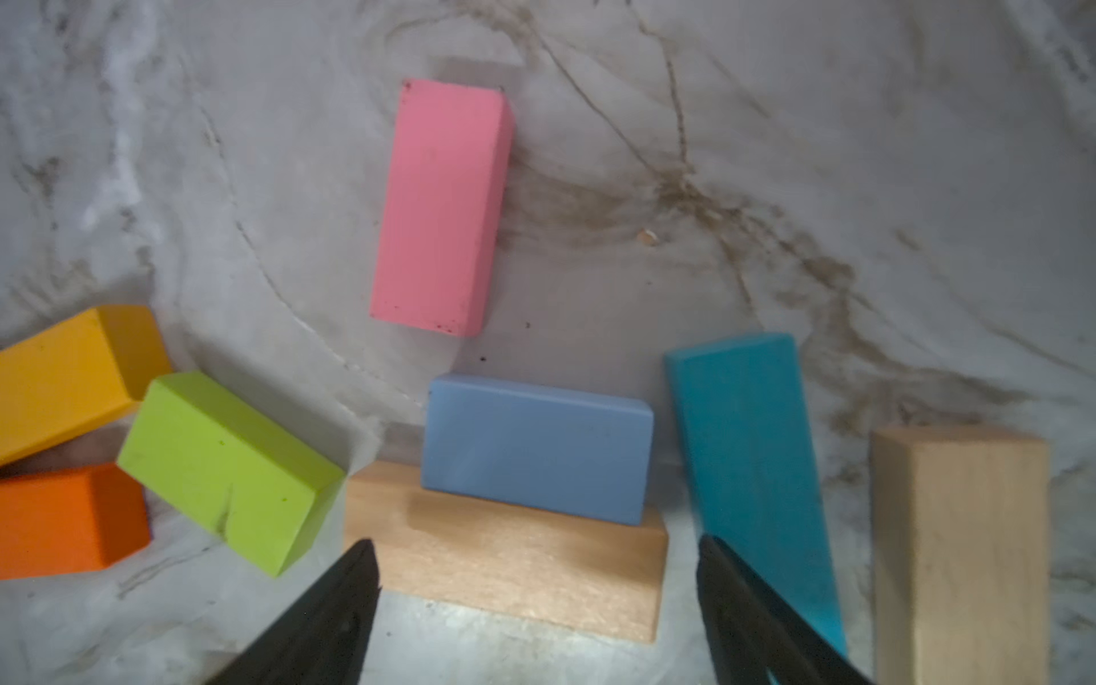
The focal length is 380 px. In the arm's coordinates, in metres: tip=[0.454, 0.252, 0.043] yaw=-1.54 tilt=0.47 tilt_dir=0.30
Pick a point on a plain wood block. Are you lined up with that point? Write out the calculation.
Plain wood block: pixel (503, 564)
Spot straight below the gripper: (546, 543)
Error right in the image ≈ -0.011 m
Error up in the image ≈ -0.006 m
Image right, in the arm's axes = (cos(yaw), sin(yaw)) = (cos(-1.54), sin(-1.54)) = (0.031, -1.000)
Image up, in the arm's axes = (-sin(yaw), cos(yaw)) = (1.000, 0.031)
Move = error right × image right + error up × image up = -0.011 × (0.031, -1.000) + (-0.006) × (1.000, 0.031) = (-0.006, 0.011) m
New position = tip + move = (0.454, 0.252) + (-0.006, 0.011) = (0.448, 0.263) m
Distance to move = √((-0.006)² + 0.011²) = 0.013 m
Lined up (within 0.02 m)? 0.013 < 0.02, so yes
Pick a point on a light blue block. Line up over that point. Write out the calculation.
Light blue block: pixel (536, 448)
Spot straight below the gripper: (546, 543)
Error right in the image ≈ -0.002 m
Error up in the image ≈ 0.024 m
Image right, in the arm's axes = (cos(yaw), sin(yaw)) = (cos(-1.54), sin(-1.54)) = (0.031, -1.000)
Image up, in the arm's axes = (-sin(yaw), cos(yaw)) = (1.000, 0.031)
Move = error right × image right + error up × image up = -0.002 × (0.031, -1.000) + 0.024 × (1.000, 0.031) = (0.024, 0.003) m
New position = tip + move = (0.454, 0.252) + (0.024, 0.003) = (0.478, 0.255) m
Distance to move = √(0.024² + 0.003²) = 0.024 m
Lined up to begin with (within 0.02 m)? 0.024 ≥ 0.02, so no
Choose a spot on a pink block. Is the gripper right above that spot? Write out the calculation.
Pink block: pixel (443, 206)
Spot straight below the gripper: (546, 543)
Error right in the image ≈ -0.027 m
Error up in the image ≈ 0.083 m
Image right, in the arm's axes = (cos(yaw), sin(yaw)) = (cos(-1.54), sin(-1.54)) = (0.031, -1.000)
Image up, in the arm's axes = (-sin(yaw), cos(yaw)) = (1.000, 0.031)
Move = error right × image right + error up × image up = -0.027 × (0.031, -1.000) + 0.083 × (1.000, 0.031) = (0.082, 0.030) m
New position = tip + move = (0.454, 0.252) + (0.082, 0.030) = (0.536, 0.282) m
Distance to move = √(0.082² + 0.030²) = 0.087 m
Lined up (within 0.02 m)? 0.087 ≥ 0.02, so no
